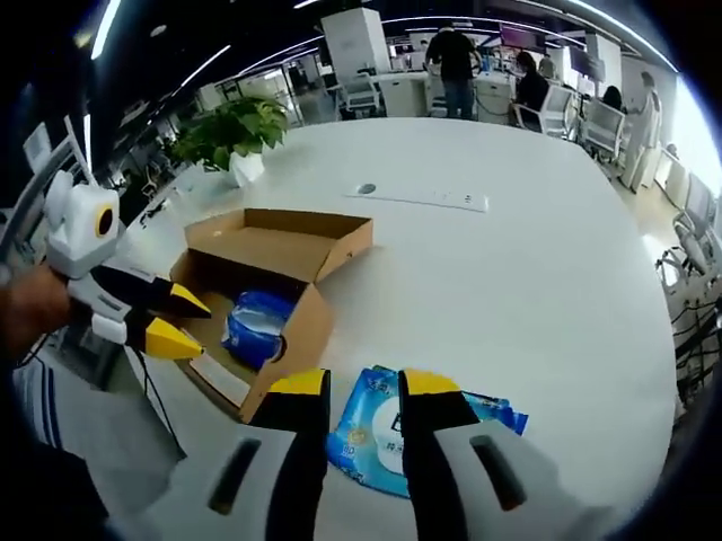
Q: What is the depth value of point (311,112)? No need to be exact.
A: 426 cm
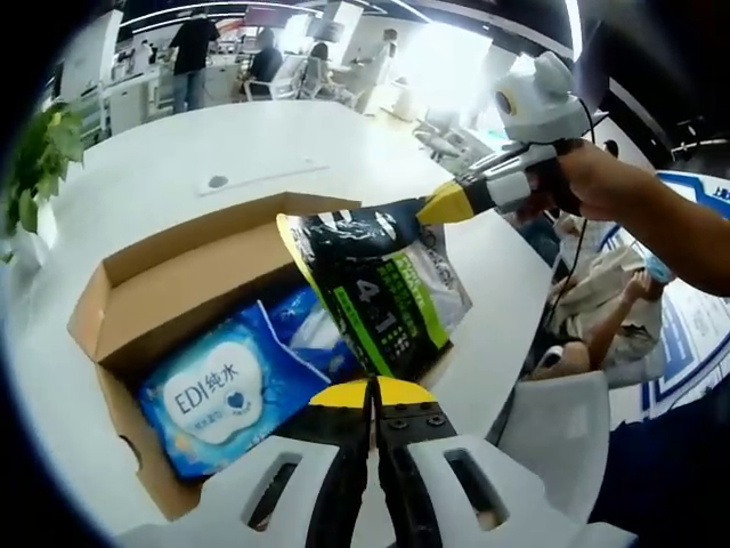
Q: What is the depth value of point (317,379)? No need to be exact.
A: 18 cm
